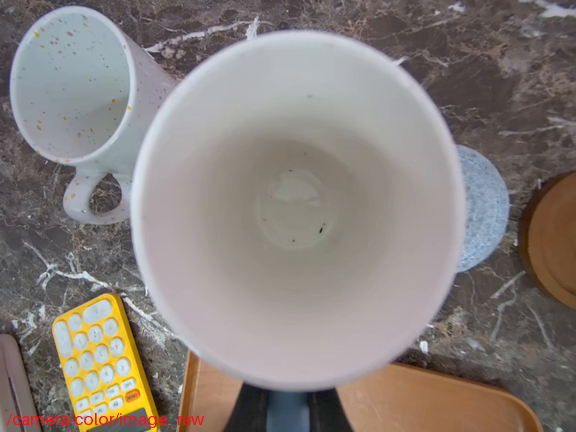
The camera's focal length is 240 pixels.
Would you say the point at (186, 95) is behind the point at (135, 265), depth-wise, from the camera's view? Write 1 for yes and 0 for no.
0
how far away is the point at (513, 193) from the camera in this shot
209 mm
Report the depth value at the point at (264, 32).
235 mm
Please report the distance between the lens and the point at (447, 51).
214 mm
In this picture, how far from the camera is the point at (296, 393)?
65 mm
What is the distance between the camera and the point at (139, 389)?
238 mm
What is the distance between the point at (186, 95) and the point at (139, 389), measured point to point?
286 mm
